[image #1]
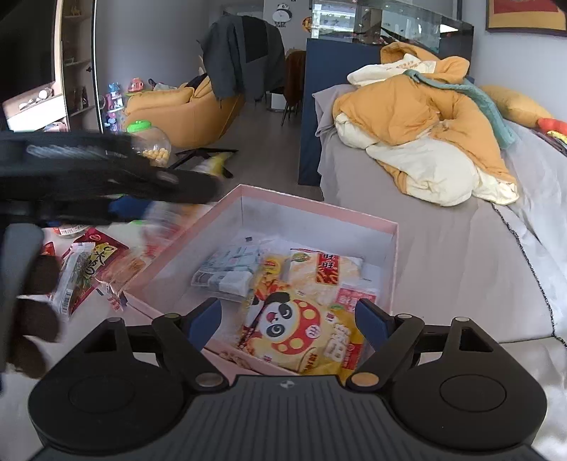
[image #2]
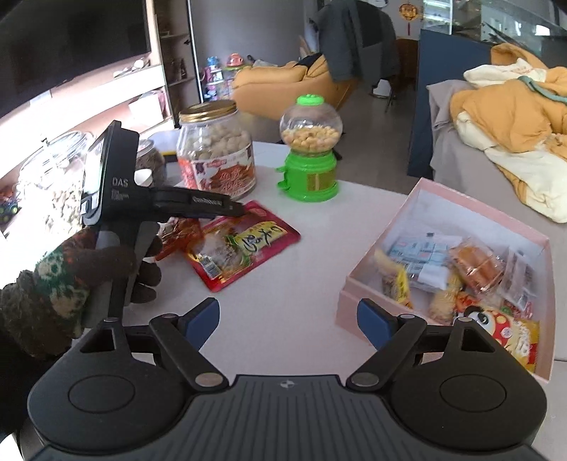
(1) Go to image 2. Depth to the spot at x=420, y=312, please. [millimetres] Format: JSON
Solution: {"answer_mm": 224}
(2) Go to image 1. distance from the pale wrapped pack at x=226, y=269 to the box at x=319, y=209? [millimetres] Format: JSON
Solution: {"answer_mm": 121}
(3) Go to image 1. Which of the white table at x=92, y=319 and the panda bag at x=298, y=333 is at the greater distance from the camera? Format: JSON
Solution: {"answer": "white table"}
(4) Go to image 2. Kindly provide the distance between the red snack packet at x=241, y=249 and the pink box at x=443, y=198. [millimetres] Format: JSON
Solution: {"answer_mm": 252}
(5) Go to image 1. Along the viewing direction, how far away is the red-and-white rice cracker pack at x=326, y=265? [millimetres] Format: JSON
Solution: {"answer_mm": 281}
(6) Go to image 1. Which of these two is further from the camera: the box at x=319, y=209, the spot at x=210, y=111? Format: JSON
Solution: {"answer": "spot at x=210, y=111"}
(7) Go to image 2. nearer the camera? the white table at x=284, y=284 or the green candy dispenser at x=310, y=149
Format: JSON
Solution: {"answer": "white table"}
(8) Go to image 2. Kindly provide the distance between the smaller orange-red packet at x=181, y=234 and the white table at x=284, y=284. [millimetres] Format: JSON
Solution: {"answer_mm": 143}
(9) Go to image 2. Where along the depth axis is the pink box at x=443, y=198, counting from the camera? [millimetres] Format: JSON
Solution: {"answer_mm": 283}
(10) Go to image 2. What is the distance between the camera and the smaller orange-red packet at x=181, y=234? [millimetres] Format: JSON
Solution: {"answer_mm": 310}
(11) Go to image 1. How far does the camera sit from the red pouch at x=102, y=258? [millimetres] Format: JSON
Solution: {"answer_mm": 274}
